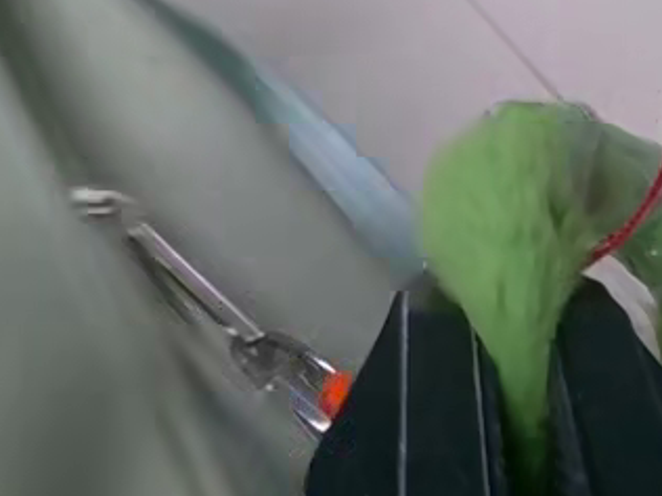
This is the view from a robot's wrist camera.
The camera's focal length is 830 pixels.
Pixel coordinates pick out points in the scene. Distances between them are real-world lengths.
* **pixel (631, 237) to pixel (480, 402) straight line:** 4.3 centimeters.
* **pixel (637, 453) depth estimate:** 6.2 centimeters.
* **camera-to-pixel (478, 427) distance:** 6.4 centimeters.
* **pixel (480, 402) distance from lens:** 6.6 centimeters.
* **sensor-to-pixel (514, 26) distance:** 37.1 centimeters.
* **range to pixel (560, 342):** 7.1 centimeters.
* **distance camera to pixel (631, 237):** 9.8 centimeters.
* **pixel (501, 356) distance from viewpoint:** 7.0 centimeters.
